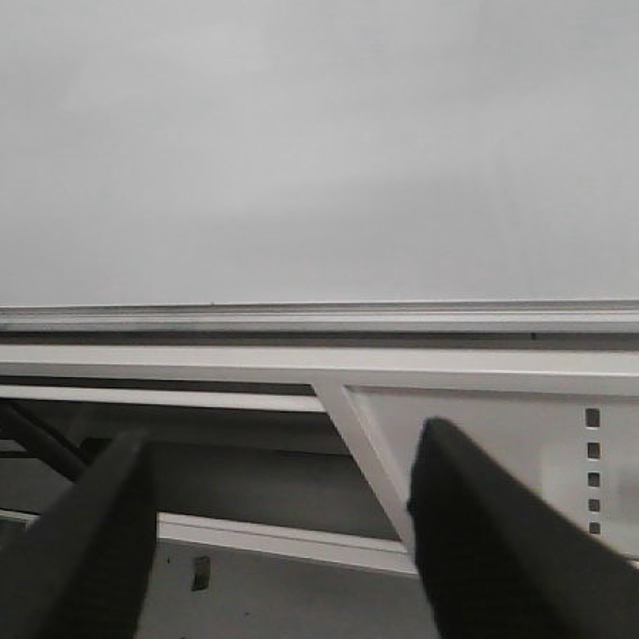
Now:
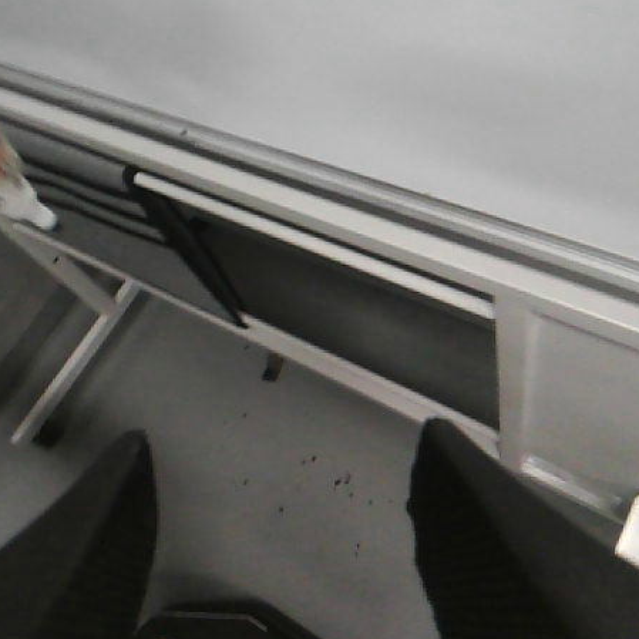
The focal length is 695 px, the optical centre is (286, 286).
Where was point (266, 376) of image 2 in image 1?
[196, 585]
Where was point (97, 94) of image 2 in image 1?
out of view
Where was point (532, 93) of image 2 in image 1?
[233, 181]
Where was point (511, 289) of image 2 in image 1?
[319, 371]
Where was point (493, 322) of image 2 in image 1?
[326, 415]
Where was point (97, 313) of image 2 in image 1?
hidden
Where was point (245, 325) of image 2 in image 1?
hidden
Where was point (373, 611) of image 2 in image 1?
out of view
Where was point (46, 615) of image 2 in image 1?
on the gripper
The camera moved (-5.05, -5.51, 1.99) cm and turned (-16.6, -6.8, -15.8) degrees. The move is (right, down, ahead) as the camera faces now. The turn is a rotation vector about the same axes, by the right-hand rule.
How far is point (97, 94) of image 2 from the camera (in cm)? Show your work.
Same point in image 1: out of view, so can't triangulate
Estimated depth: about 44.0 cm
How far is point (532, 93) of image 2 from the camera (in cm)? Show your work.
Same point in image 1: (233, 181)
Lens distortion: small
With the camera's turn undone = (233, 181) rotated by (16.6, 6.8, 15.8) degrees = (377, -39)
Parallax in x = 377 - 532 = -155 px
Pixels from centre = 377 - 286 = 91 px
Depth = (focal length * move right - pixels from centre * move ahead) / parallax = (695 * (-5.05) - 91 * 1.99) / (-155) = (-3509.75 - 181.09) / (-155) = -3690.84 / (-155) = 23.8 cm
